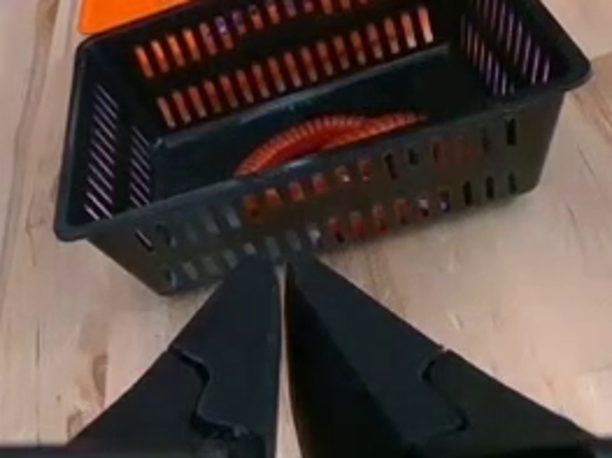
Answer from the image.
Question: Which one is farther, camera-wise: the black bin at x=310, y=119 or pixel x=468, y=156?
Answer: The black bin at x=310, y=119 is further away.

Question: Let me know the depth of pixel x=12, y=319. Use centimeters. Round it.
Answer: Roughly 27 cm.

Question: How far would I have to move to get from pixel x=445, y=261 to the black bin at x=310, y=119 in a straight line, in centimeters? Round it.
Answer: Roughly 9 cm in a straight line.

Question: Judge whether pixel x=345, y=366 lies more than 3.8 cm away from the camera.
Answer: Yes.

Question: Say the depth of pixel x=445, y=261. Use centimeters. Round it.
Answer: About 24 cm.

Question: Between pixel x=222, y=142 and pixel x=229, y=201, which is further from where the shot was taken?
Answer: My answer is pixel x=222, y=142.

